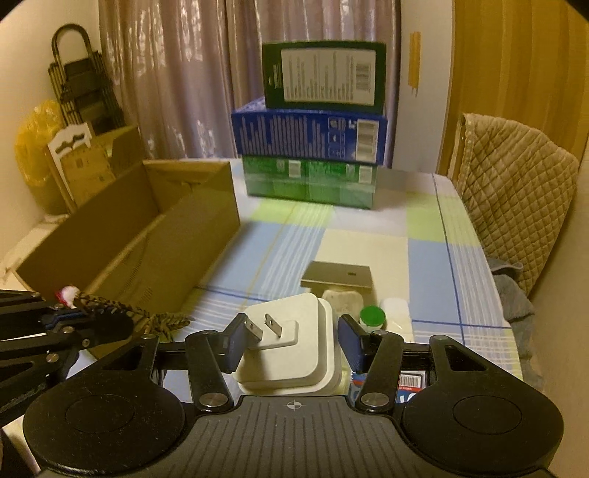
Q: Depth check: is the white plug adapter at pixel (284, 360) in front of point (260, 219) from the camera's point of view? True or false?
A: true
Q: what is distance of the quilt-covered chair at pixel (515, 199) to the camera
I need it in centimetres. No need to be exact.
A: 53
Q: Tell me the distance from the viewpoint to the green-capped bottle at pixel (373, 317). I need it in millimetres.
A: 301
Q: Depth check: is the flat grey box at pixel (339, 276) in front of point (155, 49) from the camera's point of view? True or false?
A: true
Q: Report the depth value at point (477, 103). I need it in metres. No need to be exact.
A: 0.47
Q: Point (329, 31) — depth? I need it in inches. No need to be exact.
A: 40
